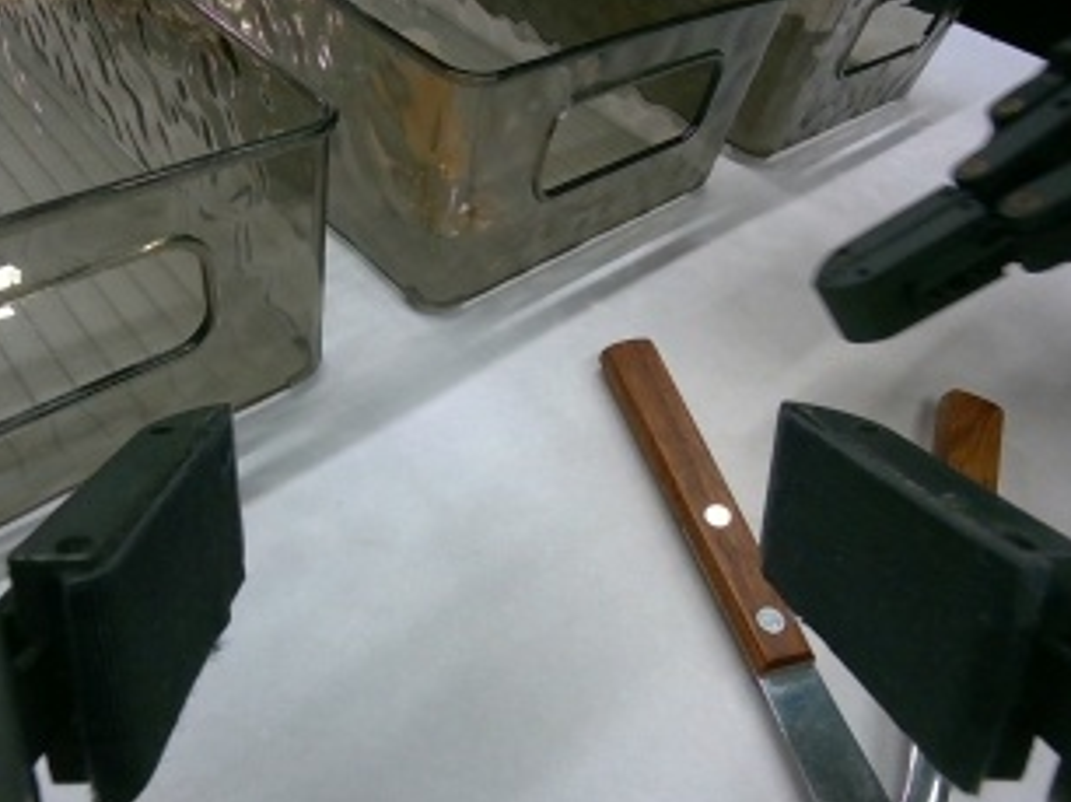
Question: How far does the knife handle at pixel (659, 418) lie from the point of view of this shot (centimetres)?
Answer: 20.3 centimetres.

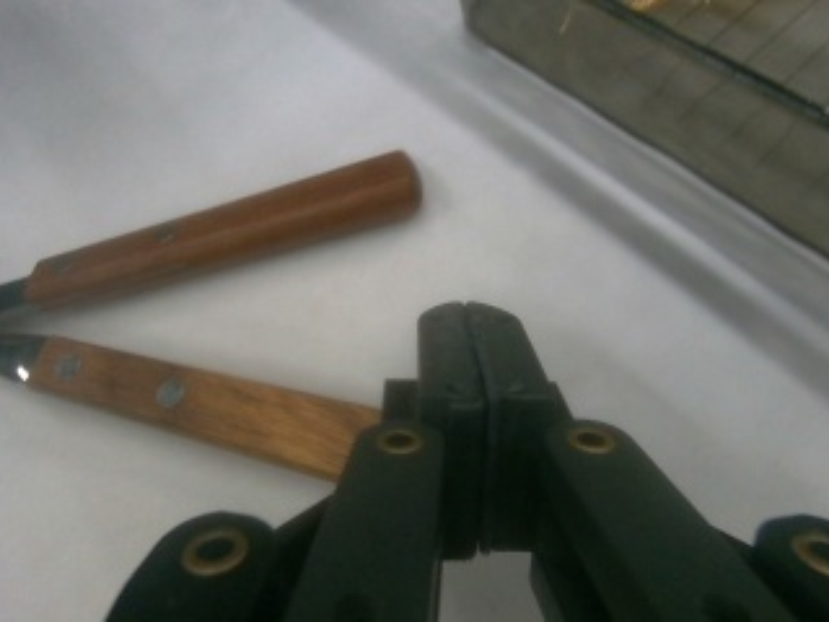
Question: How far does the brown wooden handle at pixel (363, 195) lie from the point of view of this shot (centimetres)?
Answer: 13.0 centimetres.

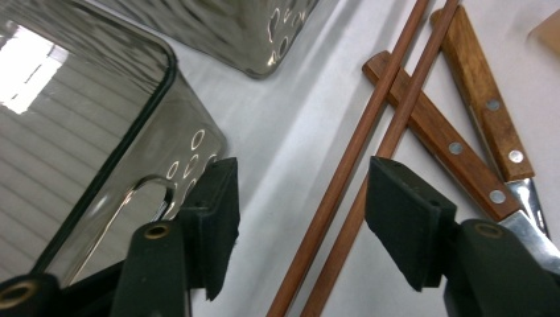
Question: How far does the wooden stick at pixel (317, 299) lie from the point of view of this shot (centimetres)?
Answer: 13.2 centimetres.

